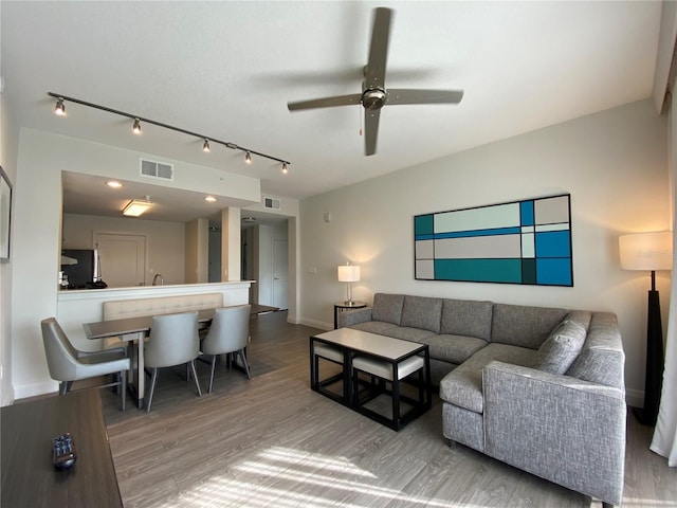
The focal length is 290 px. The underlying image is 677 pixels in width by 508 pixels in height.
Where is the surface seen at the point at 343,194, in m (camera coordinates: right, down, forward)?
(0.09, -1.08, 5.17)

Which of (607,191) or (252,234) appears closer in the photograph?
(607,191)

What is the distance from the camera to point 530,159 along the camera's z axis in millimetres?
3098

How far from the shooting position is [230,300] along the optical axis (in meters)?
4.55

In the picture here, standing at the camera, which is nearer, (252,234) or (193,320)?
(193,320)

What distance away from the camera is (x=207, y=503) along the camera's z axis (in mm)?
1616

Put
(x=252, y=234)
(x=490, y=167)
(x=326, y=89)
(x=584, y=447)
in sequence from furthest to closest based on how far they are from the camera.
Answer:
(x=252, y=234), (x=490, y=167), (x=326, y=89), (x=584, y=447)

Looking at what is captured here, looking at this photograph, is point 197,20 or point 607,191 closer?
point 197,20

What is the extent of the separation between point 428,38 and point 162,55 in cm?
173

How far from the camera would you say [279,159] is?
373 centimetres

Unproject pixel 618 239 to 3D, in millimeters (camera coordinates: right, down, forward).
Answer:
(2554, -130, 2611)

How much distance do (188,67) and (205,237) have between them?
4.83 metres

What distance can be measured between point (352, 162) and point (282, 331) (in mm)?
3368

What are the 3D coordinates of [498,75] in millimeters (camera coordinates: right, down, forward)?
(1201, -1336, 2145)

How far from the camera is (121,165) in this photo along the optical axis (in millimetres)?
3295

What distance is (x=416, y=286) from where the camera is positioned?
408 cm

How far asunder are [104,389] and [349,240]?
374cm

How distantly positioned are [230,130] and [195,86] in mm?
729

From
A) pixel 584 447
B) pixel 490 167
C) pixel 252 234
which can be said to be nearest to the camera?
pixel 584 447

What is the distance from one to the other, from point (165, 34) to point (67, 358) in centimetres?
253

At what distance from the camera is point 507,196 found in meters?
3.27

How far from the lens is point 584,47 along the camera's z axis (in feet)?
6.17

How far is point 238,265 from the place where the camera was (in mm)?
4855
